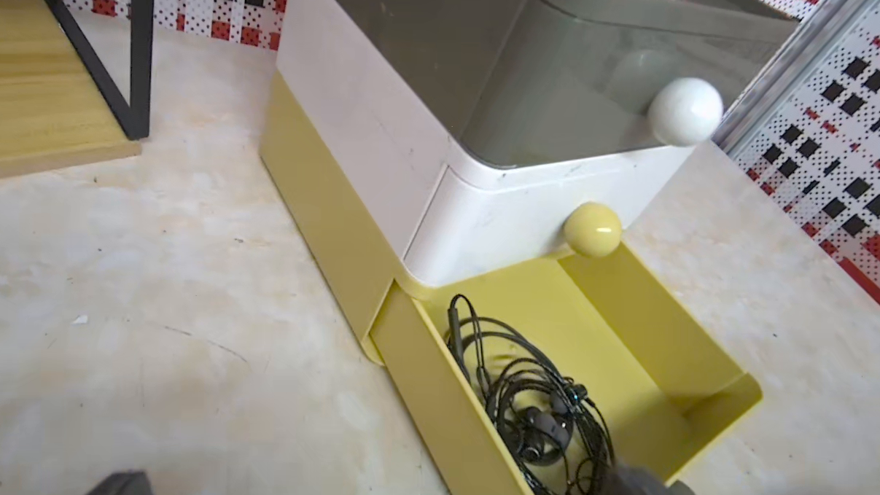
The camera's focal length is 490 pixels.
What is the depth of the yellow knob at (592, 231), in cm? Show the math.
Real size ~ 2.8 cm
Endpoints: (574, 250), (613, 211)
Size in the image = sqrt((613 - 574)**2 + (250 - 211)**2) = 55 px
Depth = focal length * real size / size in the image = 490 * 2.8 / 55 = 24.9 cm
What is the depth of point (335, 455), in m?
0.251
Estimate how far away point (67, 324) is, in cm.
25.2
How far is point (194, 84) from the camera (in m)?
0.427
